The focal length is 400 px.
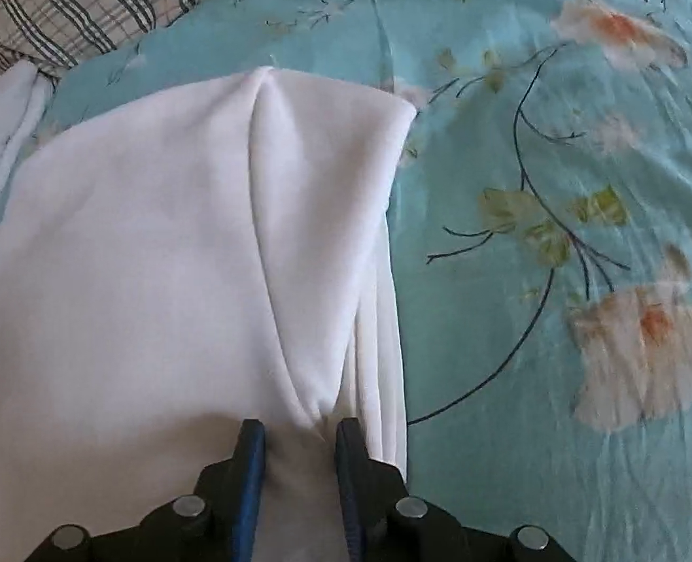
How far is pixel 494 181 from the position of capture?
17.6 cm

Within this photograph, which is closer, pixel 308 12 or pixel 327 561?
pixel 327 561

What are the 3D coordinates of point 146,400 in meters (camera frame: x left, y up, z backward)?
(0.069, -0.041, -0.123)

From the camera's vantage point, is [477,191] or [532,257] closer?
[532,257]

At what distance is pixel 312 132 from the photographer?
172 millimetres

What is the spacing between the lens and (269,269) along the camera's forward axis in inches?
5.39

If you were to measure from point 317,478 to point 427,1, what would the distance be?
342 millimetres

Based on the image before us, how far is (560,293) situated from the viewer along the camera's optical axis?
12.8 cm

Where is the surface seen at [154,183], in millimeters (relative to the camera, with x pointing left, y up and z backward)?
(89, 49, -172)

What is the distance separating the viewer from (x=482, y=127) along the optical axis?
20.4 cm

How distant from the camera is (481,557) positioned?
0.065 metres

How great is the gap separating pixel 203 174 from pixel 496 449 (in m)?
0.158

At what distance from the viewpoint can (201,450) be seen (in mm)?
116

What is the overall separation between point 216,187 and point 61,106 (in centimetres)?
44.2

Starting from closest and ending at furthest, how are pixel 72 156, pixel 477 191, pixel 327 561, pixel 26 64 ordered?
pixel 327 561
pixel 477 191
pixel 72 156
pixel 26 64

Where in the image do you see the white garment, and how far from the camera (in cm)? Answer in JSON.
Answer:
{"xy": [174, 264], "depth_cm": 14.5}

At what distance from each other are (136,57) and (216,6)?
0.116 meters

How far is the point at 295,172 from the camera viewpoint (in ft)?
0.526
